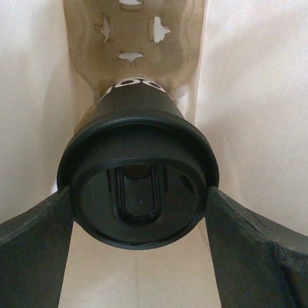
Prompt: Is the takeout cup located at (138, 155) more than 100 mm wide, edge to edge?
[1] Yes
[2] No
Response: 2

Prompt: From the camera, how far is the takeout cup located at (138, 155)?
[1] 124 mm
[2] 74 mm
Response: 1

Prompt: Camera-to-cardboard carrier located at (135, 38) range?
[1] 225 mm
[2] 813 mm
[3] 1546 mm
[4] 428 mm
Response: 1

